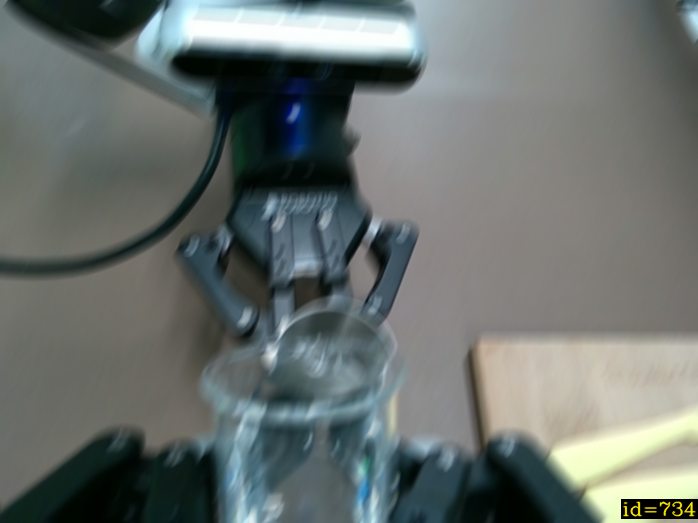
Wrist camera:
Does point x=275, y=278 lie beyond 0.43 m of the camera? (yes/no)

no

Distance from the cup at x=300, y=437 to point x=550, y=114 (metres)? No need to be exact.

0.45

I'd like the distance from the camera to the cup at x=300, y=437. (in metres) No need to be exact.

0.11

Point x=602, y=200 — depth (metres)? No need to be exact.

0.38

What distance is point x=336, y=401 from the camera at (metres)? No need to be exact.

0.12

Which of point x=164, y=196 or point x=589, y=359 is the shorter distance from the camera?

point x=589, y=359

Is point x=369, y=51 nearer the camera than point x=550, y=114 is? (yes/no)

yes

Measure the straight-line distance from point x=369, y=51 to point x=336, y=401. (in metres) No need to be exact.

0.12

